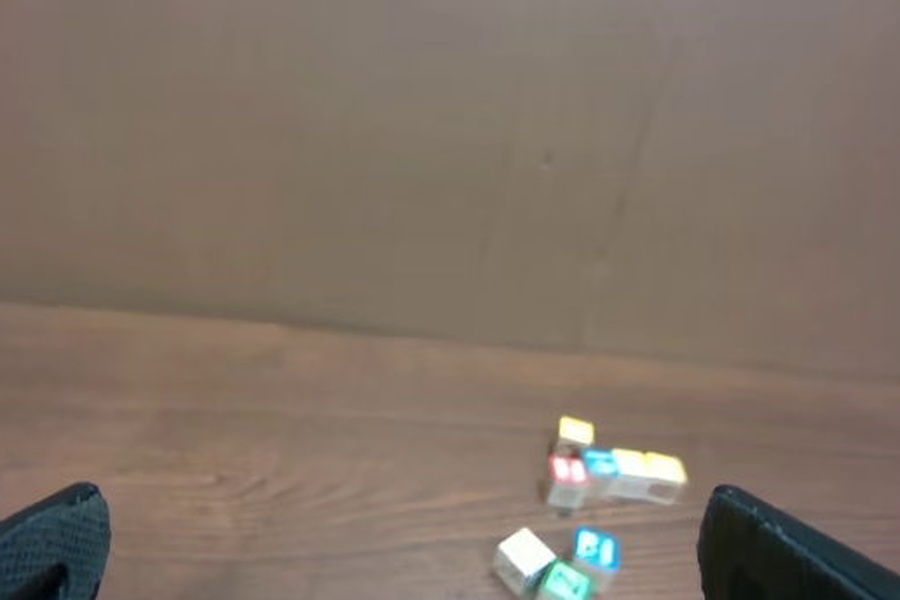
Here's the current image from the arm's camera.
Where's the whitish block at <524, 557> relative to the claw, left or right?
Right
Question for the scene: gripper goes 47 centimetres ahead in its facing direction — is the whitish block at <524, 557> still beyond it? Return a boolean.
False
on the wrist cam picture how far up or down is the whitish block at <524, 557> from where the fingers aim
I need it in cm. A rough figure will do. Don't use digits.
Twenty-six centimetres down
